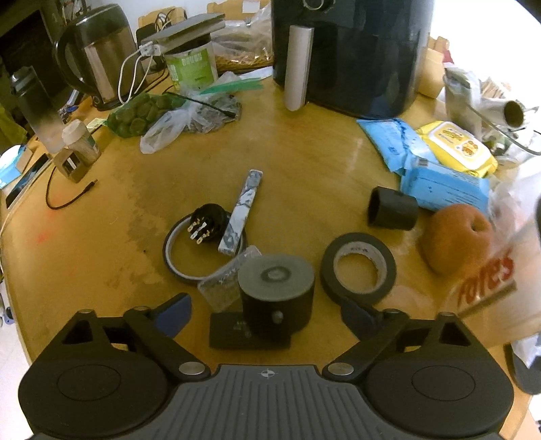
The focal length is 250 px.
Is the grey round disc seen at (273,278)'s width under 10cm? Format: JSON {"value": true}
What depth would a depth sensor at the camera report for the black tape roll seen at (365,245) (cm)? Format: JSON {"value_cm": 23.3}
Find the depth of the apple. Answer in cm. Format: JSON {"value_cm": 18.5}
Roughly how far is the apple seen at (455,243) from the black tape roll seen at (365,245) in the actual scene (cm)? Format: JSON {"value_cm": 9.1}
